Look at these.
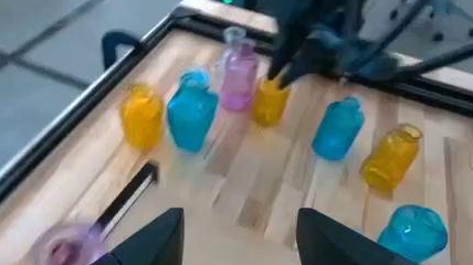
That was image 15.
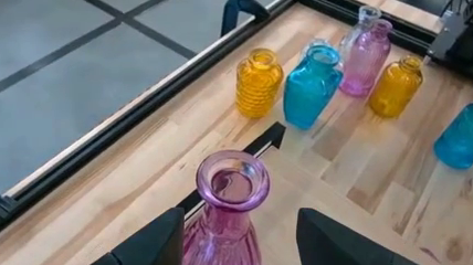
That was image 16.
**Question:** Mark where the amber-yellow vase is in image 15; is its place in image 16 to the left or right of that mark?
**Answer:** right

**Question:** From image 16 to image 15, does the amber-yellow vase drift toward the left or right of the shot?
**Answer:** left

